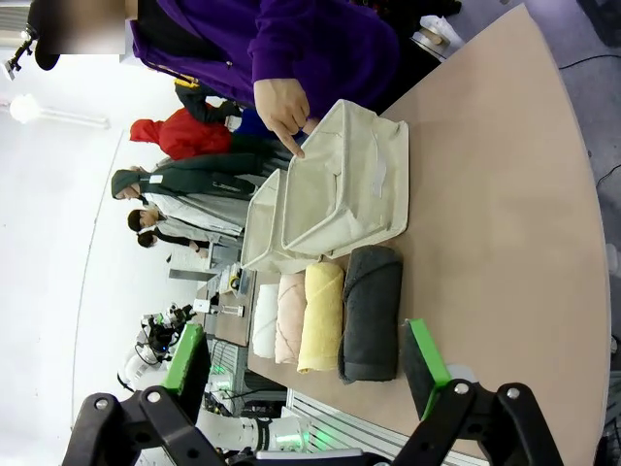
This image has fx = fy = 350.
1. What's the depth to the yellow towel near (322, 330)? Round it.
About 65 cm.
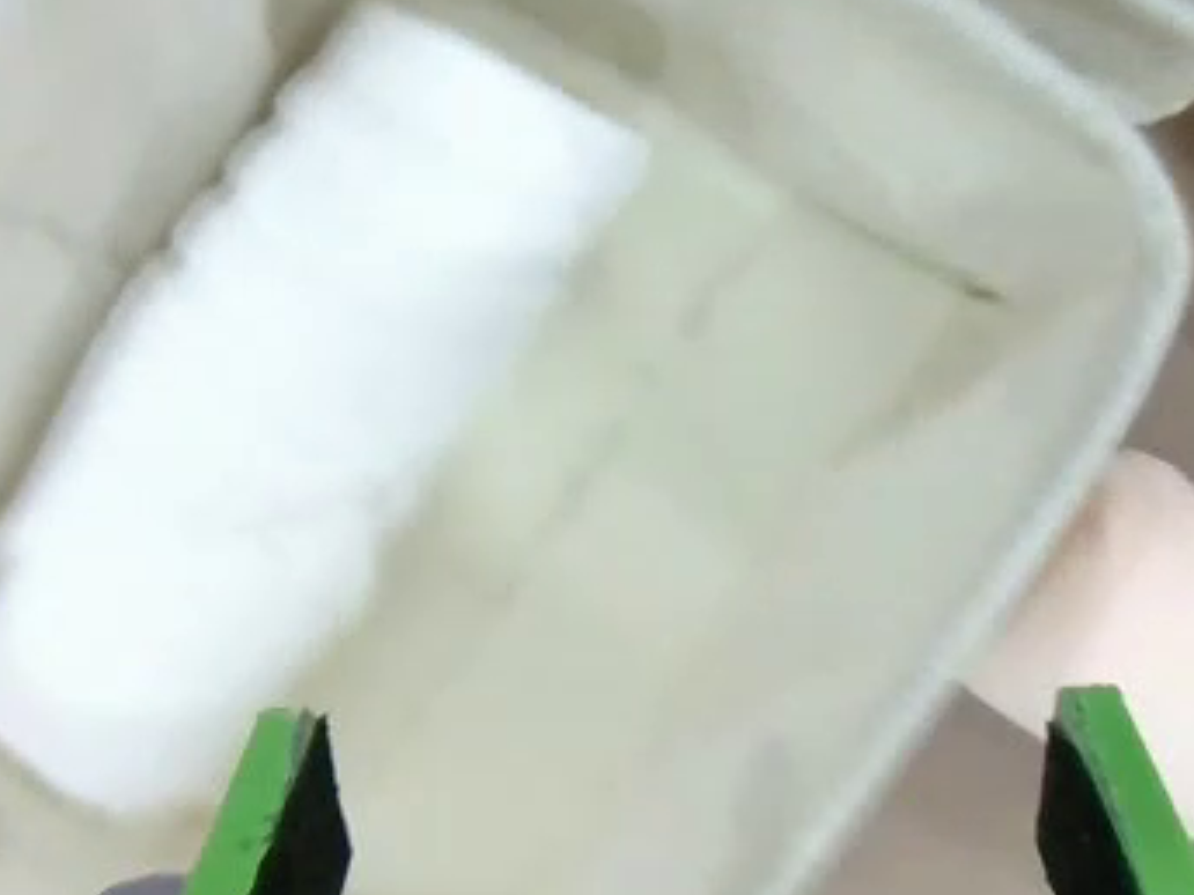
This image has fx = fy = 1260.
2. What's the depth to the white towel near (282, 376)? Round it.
About 27 cm.
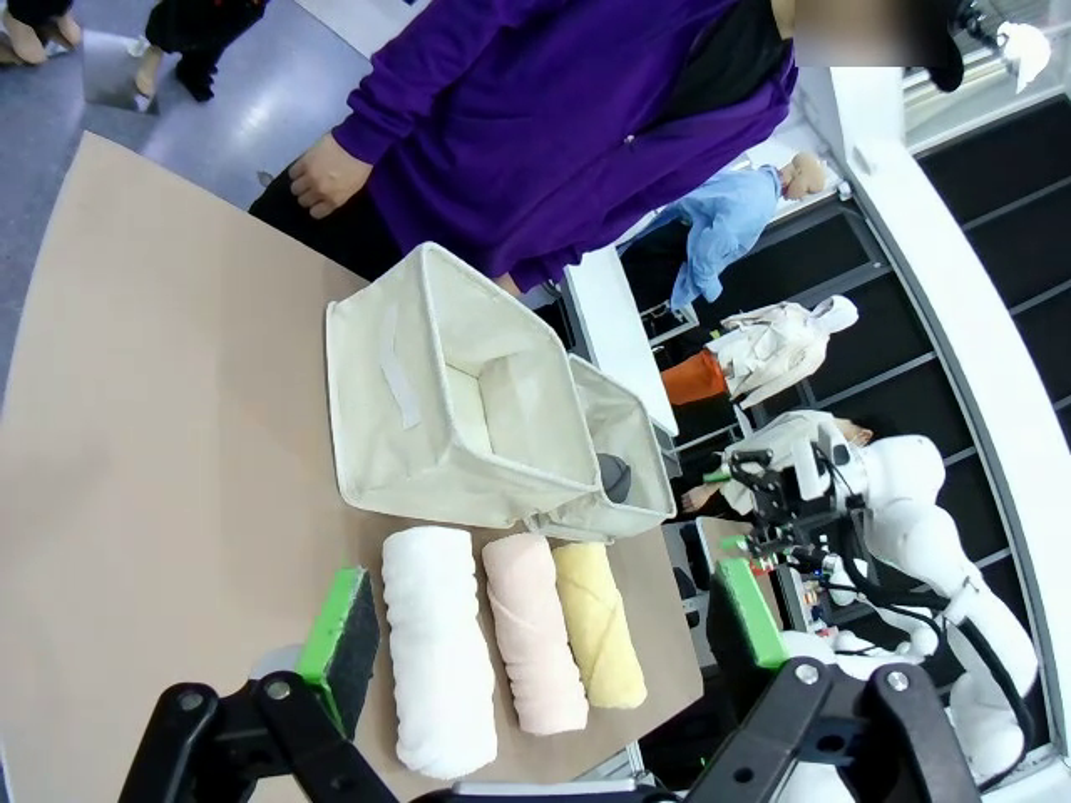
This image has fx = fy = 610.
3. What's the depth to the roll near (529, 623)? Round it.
About 59 cm.
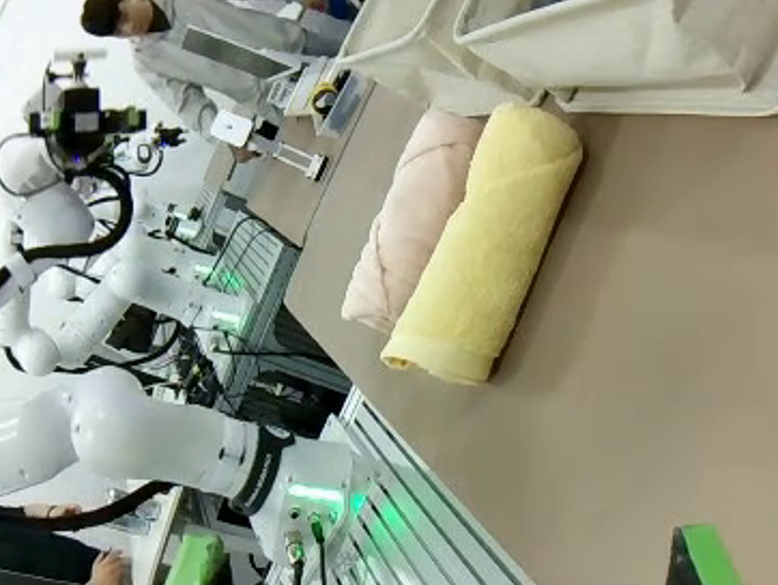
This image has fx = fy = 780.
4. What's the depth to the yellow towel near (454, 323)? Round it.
About 56 cm.
